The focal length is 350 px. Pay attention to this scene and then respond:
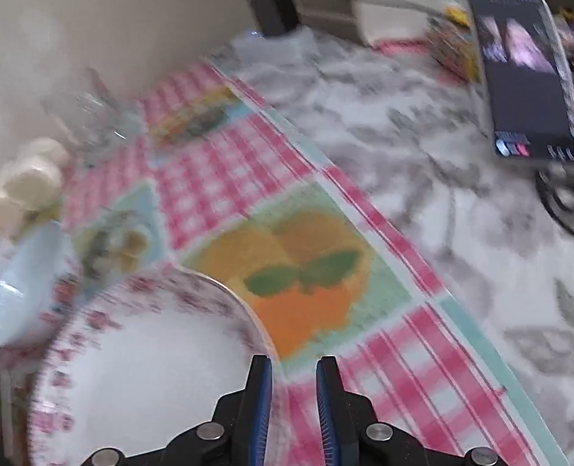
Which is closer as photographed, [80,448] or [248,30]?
[80,448]

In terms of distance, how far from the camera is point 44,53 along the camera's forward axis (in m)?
0.43

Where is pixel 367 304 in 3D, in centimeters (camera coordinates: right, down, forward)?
(4.3, 3.8, 17.8)

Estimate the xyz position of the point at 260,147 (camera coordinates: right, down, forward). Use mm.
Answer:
(-23, -76, 296)

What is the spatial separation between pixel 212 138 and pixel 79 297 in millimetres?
195

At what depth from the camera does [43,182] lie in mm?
377

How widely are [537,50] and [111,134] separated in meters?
0.47

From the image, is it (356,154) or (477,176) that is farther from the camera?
(356,154)

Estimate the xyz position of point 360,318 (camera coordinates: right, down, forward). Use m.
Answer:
(0.039, 0.045, 0.174)

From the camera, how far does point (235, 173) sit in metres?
0.28

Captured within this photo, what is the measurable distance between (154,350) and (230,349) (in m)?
0.05

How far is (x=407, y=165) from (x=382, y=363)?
0.14 metres

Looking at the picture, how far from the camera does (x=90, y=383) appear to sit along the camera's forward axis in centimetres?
18.5

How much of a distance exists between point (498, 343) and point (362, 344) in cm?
7.1

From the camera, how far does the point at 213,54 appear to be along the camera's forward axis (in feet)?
1.69

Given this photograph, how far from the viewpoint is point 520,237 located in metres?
0.17

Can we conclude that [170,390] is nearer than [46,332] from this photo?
Yes

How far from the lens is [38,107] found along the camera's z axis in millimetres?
484

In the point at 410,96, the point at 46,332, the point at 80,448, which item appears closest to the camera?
the point at 80,448

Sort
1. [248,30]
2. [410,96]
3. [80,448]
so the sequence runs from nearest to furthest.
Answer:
1. [80,448]
2. [410,96]
3. [248,30]

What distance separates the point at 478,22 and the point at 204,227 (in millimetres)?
271

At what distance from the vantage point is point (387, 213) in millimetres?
211

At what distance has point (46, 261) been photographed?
0.25m
